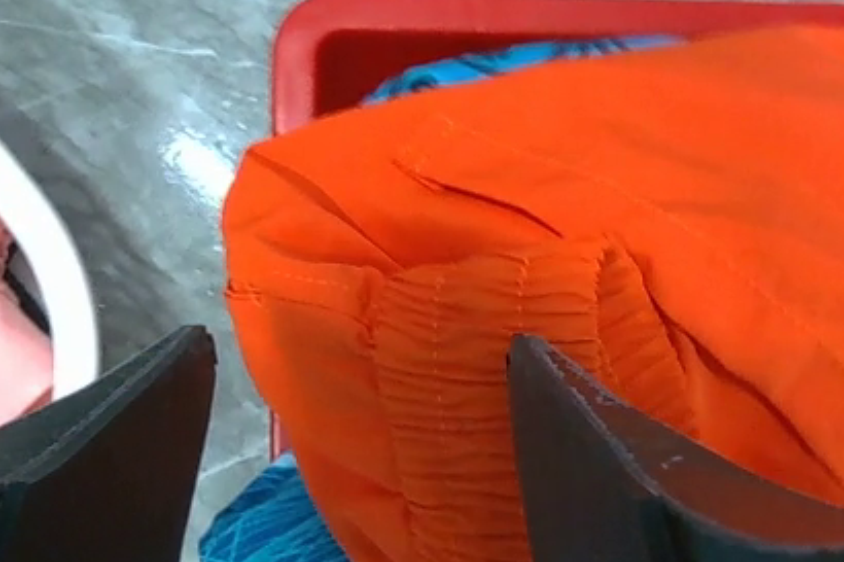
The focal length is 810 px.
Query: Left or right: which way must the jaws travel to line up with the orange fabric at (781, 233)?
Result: right
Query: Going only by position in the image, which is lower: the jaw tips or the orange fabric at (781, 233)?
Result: the jaw tips
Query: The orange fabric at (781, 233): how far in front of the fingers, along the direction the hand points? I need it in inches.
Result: 1.3 in
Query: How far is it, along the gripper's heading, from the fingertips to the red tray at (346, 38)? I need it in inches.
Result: 4.6 in
